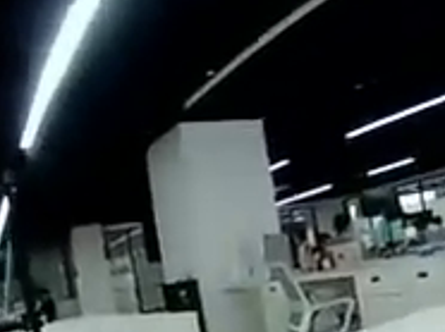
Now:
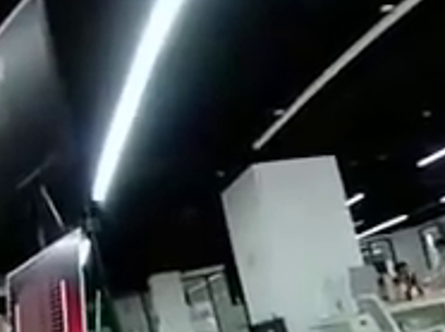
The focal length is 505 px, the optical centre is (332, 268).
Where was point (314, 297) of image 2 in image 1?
[229, 260]
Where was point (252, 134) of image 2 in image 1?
[182, 94]
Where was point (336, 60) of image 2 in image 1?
[271, 28]
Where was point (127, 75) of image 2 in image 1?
[63, 27]
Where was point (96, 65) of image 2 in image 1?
[34, 15]
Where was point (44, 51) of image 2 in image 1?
out of view
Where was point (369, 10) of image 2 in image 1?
out of view
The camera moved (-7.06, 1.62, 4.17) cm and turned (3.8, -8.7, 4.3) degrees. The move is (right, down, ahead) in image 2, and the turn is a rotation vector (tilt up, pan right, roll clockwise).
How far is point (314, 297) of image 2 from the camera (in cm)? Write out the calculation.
Same point in image 1: (229, 260)
Lens distortion: small
Without the rotation = (229, 260) rotated by (-3.8, 8.7, -4.3) degrees = (308, 298)
Disparity in x = 308 - 314 = -6 px, too small to triangulate
Estimated depth ~ 466.3 cm
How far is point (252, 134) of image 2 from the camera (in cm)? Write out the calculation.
Same point in image 1: (182, 94)
Lens distortion: too large to triangulate
Estimated depth ~ 467.7 cm
